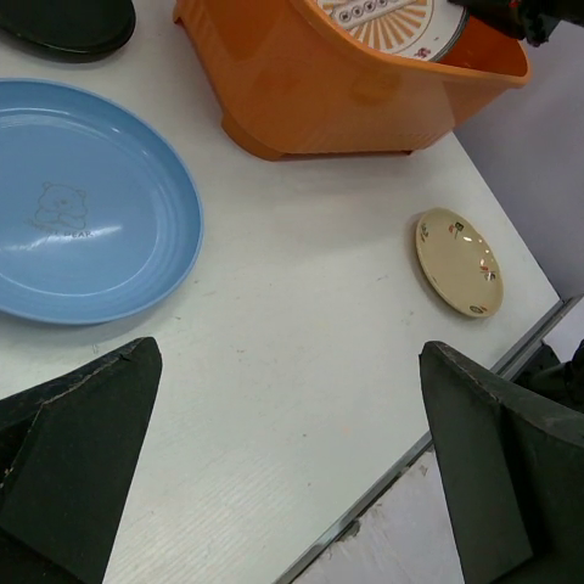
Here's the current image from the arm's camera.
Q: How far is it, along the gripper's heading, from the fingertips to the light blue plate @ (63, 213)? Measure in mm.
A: Roughly 188 millimetres ahead of the tips.
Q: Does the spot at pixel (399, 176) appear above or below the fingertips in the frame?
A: The spot at pixel (399, 176) appears above the fingertips in the frame.
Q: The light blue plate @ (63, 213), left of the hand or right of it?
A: Left, judging by the image.
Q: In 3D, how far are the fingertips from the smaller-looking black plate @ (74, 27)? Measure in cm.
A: 41 centimetres, roughly.
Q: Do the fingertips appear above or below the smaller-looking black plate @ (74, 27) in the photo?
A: The fingertips appear below the smaller-looking black plate @ (74, 27) in the photo.
